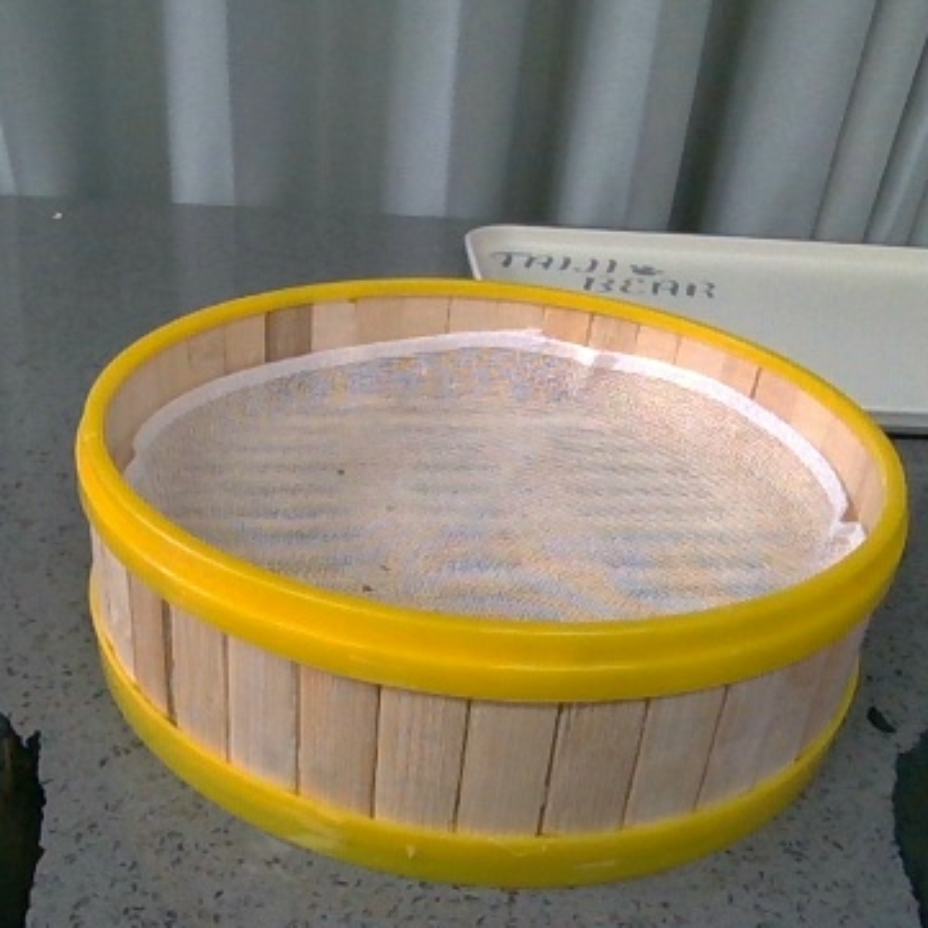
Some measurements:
jaw tip to the round wooden steamer basket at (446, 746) distance: 10 cm.
